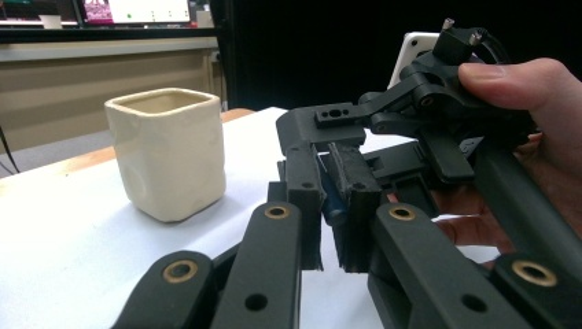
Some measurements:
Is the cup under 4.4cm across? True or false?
False.

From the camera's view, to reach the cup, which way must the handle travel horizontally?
Left.

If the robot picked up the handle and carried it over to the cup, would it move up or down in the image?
Up.

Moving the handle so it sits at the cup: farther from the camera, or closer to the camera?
Farther.

